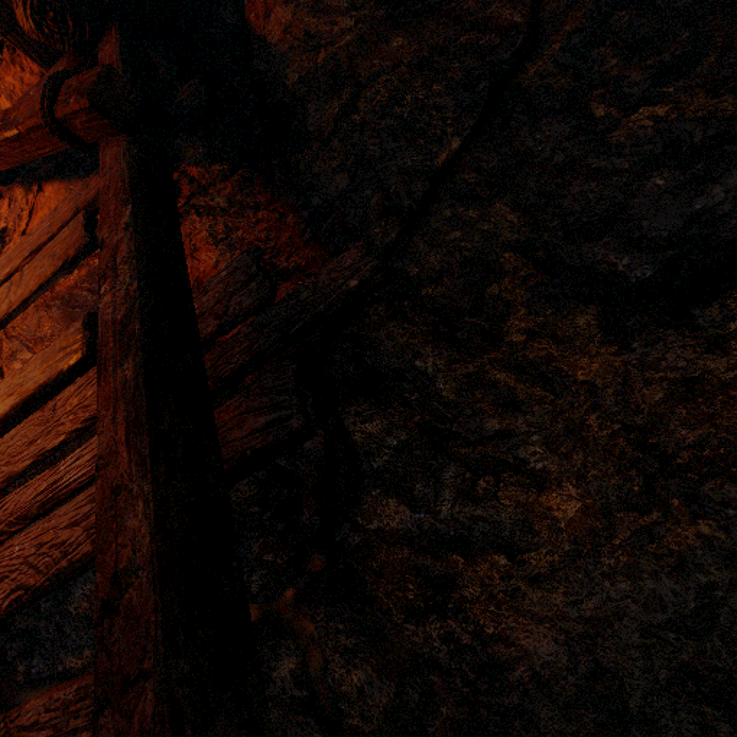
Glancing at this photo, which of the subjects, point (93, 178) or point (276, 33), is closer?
point (276, 33)

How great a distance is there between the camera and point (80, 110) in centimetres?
167

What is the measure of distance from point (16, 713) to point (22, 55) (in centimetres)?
328

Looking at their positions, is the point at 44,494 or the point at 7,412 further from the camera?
the point at 7,412

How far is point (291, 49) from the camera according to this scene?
2.05 metres

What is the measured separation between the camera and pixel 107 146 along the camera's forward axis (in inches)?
69.9

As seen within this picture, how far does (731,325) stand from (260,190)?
1846 millimetres

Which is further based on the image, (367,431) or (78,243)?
(78,243)

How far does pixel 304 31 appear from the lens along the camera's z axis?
6.66 ft

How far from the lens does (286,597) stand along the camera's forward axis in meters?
1.81

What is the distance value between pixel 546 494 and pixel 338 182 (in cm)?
137

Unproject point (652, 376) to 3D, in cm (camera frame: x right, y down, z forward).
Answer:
(88, 2, 141)

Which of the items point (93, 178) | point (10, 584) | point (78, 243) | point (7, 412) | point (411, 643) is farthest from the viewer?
point (93, 178)

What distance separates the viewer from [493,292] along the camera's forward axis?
1.55 m

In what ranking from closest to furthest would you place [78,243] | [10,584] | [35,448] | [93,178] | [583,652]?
[583,652], [10,584], [35,448], [78,243], [93,178]

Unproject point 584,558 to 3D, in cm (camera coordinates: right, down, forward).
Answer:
(61, 53, 129)

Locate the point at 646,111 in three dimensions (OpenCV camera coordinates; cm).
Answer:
(94, -87, 151)

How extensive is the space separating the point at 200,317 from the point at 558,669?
4.89ft

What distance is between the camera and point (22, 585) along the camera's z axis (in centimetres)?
158

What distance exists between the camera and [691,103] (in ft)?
4.75

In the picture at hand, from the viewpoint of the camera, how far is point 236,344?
57.5 inches

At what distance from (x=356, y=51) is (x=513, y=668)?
7.70ft

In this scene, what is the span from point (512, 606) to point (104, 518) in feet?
3.52
